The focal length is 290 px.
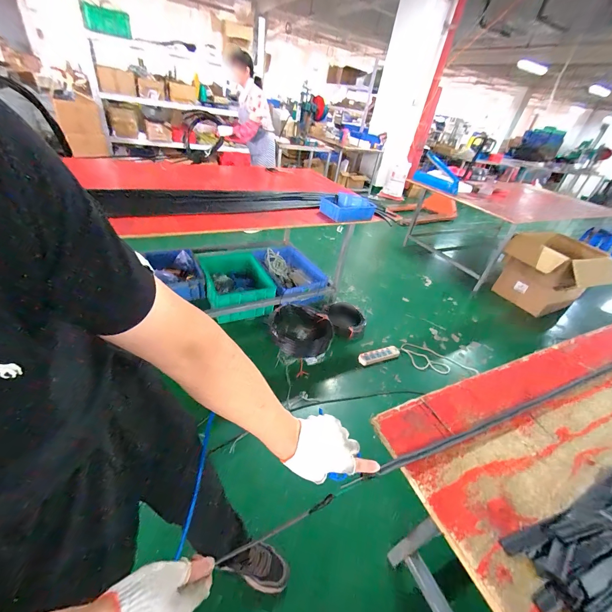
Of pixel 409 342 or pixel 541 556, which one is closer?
pixel 541 556

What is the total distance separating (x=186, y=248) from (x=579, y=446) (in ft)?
7.348

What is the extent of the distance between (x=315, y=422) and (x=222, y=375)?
0.704 feet

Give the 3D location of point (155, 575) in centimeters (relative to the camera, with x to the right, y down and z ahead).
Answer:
(-20.0, 35.8, 37.9)

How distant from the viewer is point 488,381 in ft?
2.437

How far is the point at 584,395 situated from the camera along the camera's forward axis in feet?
2.480

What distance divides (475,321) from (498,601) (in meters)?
2.247

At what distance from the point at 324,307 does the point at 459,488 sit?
1.525 meters

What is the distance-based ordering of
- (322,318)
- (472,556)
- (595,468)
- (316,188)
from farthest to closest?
(316,188) → (322,318) → (595,468) → (472,556)

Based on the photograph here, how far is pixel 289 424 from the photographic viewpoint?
0.465 m

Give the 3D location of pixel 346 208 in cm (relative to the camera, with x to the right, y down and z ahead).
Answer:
(23.0, -55.8, 163.8)

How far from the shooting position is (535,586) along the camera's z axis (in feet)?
1.405

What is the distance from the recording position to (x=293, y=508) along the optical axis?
3.345 ft

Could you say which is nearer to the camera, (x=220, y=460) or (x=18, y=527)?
(x=18, y=527)

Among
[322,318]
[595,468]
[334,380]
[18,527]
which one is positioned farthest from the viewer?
[322,318]

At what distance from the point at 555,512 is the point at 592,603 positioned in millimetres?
124

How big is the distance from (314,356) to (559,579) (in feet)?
4.445

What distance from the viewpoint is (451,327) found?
2211mm

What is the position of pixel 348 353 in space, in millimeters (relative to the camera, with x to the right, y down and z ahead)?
(275, 306, 1829)

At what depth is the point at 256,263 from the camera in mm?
2116

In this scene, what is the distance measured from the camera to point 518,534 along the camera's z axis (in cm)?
47.7

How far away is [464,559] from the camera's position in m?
0.446

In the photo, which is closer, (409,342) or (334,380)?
(334,380)
